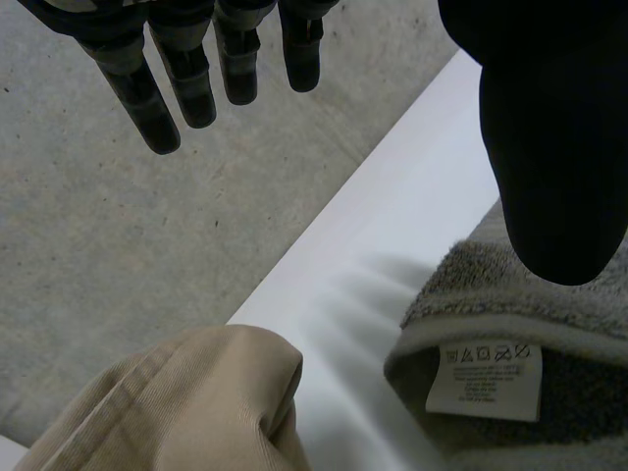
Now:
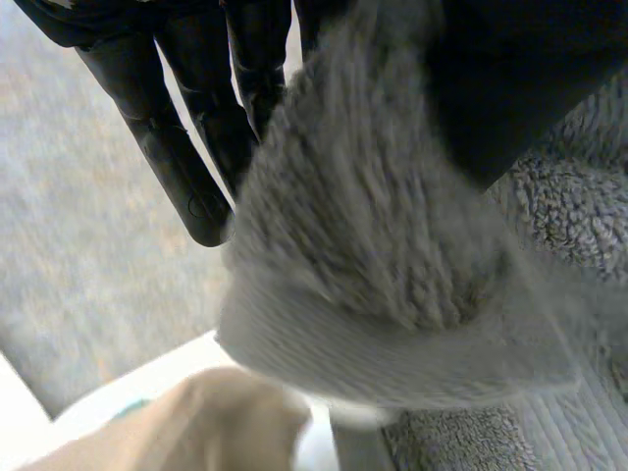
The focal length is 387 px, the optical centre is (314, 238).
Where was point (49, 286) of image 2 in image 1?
[30, 353]
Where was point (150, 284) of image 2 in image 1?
[134, 308]
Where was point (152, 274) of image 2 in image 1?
[131, 297]
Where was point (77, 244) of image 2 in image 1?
[38, 299]
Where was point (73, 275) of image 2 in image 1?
[49, 332]
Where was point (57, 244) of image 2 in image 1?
[17, 308]
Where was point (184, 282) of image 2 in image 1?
[169, 291]
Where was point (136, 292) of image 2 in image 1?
[124, 323]
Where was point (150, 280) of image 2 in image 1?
[132, 304]
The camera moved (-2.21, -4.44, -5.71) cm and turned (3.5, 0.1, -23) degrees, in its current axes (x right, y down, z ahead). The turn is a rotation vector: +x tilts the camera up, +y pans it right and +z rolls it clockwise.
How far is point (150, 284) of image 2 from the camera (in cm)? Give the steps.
Same point in image 1: (134, 308)
Lens distortion: small
With the camera's turn undone = (134, 308) rotated by (-3.5, -0.1, 23) degrees = (114, 255)
Disparity in x = 114 − 150 = -36 px
Pixels from centre = 114 − 314 = -200 px
Depth = (focal length × move right − pixels from centre × move ahead) ÷ disparity = (387 × (-2.21) − (-200) × (-5.71)) ÷ (-36) = (-855.27 − 1142) ÷ (-36) = -1997.27 ÷ (-36) = 55.5 cm
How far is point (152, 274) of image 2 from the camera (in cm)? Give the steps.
Same point in image 1: (131, 297)
Lens distortion: small
With the camera's turn undone = (131, 297) rotated by (-3.5, -0.1, 23) degrees = (116, 244)
Disparity in x = 116 − 152 = -36 px
Pixels from centre = 116 − 314 = -198 px
Depth = (focal length × move right − pixels from centre × move ahead) ÷ disparity = (387 × (-2.21) − (-198) × (-5.71)) ÷ (-36) = (-855.27 − 1130.58) ÷ (-36) = -1985.85 ÷ (-36) = 55.2 cm
